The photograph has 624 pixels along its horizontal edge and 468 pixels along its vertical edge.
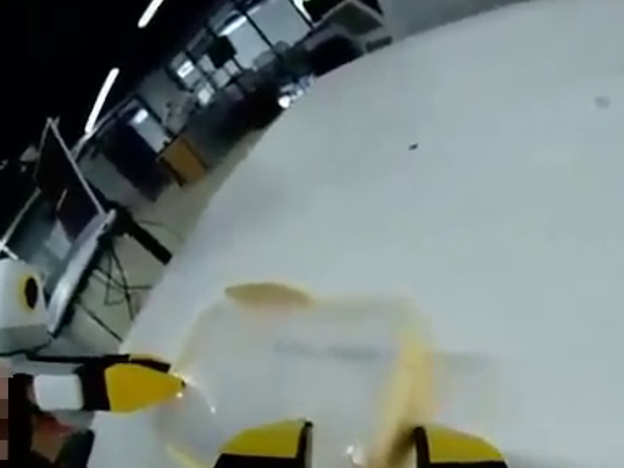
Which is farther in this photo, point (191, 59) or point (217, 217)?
point (191, 59)

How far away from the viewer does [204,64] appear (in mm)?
4628

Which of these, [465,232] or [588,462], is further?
[465,232]

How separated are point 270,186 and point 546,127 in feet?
1.348

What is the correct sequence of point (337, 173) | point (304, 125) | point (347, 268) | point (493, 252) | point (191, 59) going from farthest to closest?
point (191, 59), point (304, 125), point (337, 173), point (347, 268), point (493, 252)

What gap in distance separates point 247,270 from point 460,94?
1.147ft

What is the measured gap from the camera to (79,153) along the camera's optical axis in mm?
4476

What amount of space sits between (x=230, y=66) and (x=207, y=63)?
368mm

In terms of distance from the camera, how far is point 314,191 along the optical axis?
0.445 metres

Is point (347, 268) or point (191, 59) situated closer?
point (347, 268)

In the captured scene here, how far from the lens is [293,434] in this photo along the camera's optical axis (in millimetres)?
92

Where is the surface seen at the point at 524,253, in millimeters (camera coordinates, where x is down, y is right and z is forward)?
(10, 136, 194)

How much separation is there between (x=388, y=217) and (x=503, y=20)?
0.586 metres

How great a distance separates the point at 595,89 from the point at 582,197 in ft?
0.570

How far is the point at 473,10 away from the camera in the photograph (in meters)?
0.697

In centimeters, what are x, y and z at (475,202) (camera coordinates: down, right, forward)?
(-2.7, 12.7, 25.3)

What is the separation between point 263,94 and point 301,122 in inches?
176.61

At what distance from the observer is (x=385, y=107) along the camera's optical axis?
0.511 metres

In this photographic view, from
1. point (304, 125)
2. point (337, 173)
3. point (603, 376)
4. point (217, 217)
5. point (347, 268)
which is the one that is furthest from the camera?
point (304, 125)

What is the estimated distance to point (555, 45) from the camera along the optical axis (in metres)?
0.356

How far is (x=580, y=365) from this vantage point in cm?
12.7

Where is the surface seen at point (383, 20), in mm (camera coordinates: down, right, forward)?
(-1402, 409, 1928)

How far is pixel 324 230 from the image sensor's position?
36.3 centimetres
